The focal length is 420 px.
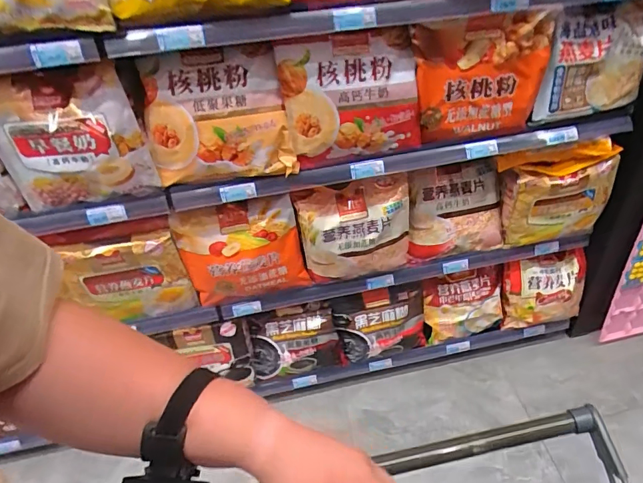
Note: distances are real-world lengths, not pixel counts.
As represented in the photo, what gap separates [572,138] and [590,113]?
0.229ft

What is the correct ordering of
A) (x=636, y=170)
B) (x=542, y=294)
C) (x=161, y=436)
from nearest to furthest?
(x=161, y=436), (x=636, y=170), (x=542, y=294)

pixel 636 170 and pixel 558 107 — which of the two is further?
pixel 636 170

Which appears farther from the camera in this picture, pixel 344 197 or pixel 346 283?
pixel 346 283

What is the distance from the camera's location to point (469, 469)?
4.094 feet

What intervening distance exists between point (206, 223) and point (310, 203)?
28.2 cm

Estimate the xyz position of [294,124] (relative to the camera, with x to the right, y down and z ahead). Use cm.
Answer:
(-5.9, -26.9, 97.0)

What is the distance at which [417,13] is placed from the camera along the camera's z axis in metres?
0.783

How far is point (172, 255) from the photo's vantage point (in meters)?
1.138

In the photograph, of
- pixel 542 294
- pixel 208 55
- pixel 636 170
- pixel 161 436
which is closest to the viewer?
pixel 161 436

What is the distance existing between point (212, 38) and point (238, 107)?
0.149 meters

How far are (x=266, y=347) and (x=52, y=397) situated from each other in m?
1.058

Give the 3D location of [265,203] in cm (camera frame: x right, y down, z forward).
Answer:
(-14.3, -10.0, 110.8)

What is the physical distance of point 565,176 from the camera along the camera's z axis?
106.7cm

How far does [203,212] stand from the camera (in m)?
1.119

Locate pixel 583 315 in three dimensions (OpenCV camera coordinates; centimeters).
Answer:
(93.1, 26.2, 141.3)

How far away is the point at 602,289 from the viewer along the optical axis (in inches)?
52.36

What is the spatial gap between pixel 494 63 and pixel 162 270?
962 mm

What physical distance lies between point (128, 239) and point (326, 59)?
66.9 centimetres

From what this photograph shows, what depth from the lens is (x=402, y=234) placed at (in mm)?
1151

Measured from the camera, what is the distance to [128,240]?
1.118 metres

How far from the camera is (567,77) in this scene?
88.8 cm

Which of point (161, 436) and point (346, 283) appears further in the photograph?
point (346, 283)
